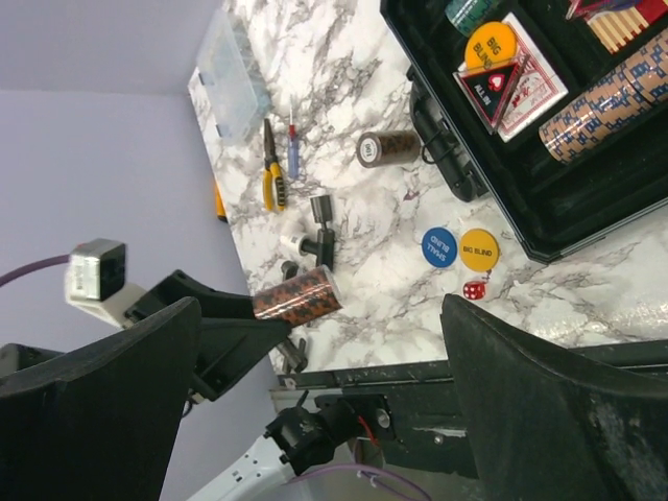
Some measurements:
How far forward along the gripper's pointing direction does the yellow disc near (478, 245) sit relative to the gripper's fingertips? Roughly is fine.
21 cm.
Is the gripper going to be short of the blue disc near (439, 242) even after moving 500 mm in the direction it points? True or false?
False.
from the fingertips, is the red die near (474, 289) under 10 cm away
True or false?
False.
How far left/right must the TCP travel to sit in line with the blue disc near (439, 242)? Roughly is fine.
13 cm to the right.
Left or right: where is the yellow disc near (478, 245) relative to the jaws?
Right.
